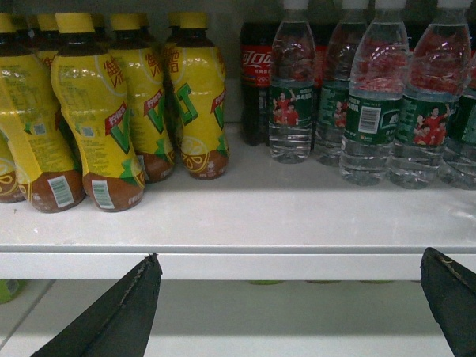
Prompt: Is the red-labelled cola bottle at column 257, row 88 within a radius of 0.26 m around the gripper fingertips?
Response: No

